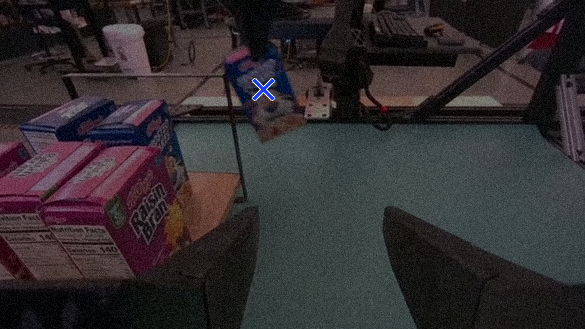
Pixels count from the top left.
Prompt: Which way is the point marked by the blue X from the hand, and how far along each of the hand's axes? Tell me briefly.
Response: Should be 5.2 cm left, 2.0 cm up and 29.5 cm forward.

